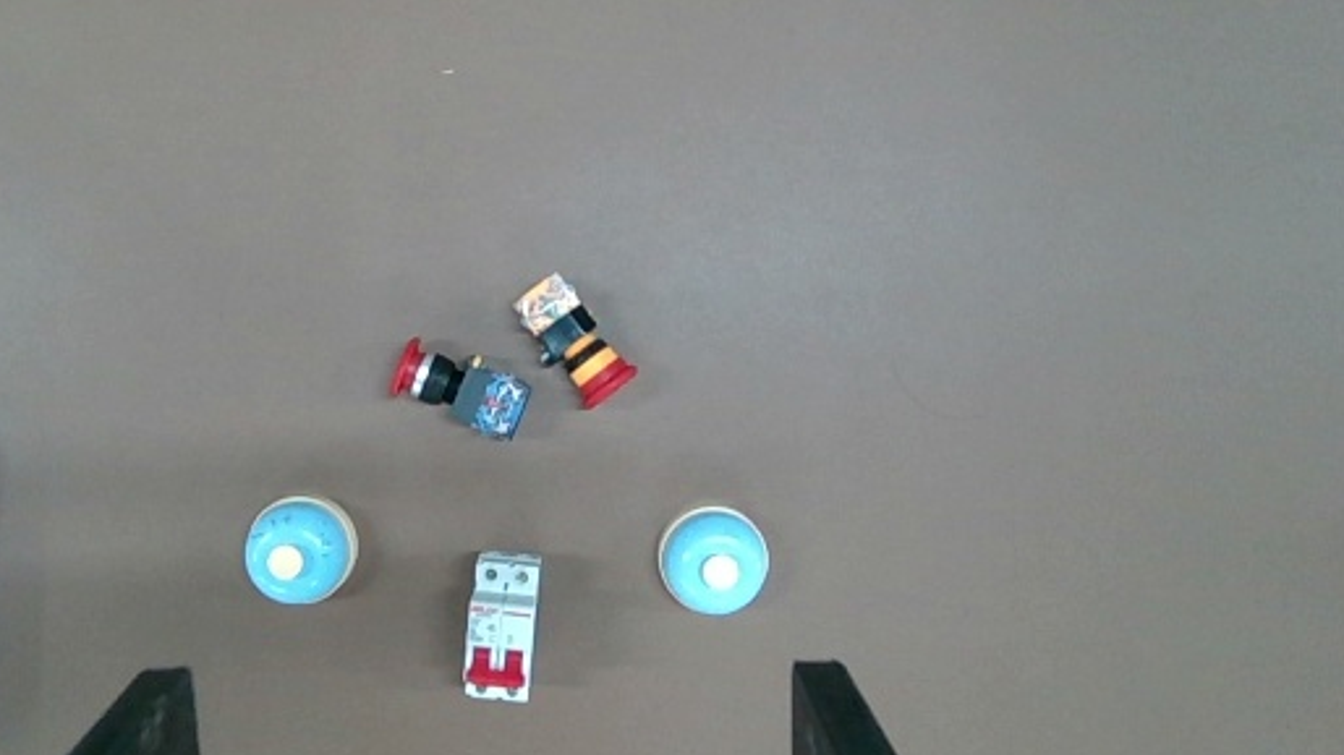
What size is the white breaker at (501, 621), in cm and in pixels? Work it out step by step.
Real size ≈ 7.8 cm
Edges: (494, 697), (508, 551)
Size in pixels = sqrt((508 - 494)^2 + (697 - 551)^2) = 147 px
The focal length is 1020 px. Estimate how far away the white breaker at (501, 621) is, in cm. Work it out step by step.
Distance from the camera = focal length * real size / size in pixels = 1020 * 7.8 / 147 = 54.1 cm
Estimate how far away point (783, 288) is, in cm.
60.9
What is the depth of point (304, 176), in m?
0.614
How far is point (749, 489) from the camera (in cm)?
60.7
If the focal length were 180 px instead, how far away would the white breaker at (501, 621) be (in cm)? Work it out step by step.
Distance from the camera = focal length * real size / size in pixels = 180 * 7.8 / 147 = 9.6 cm
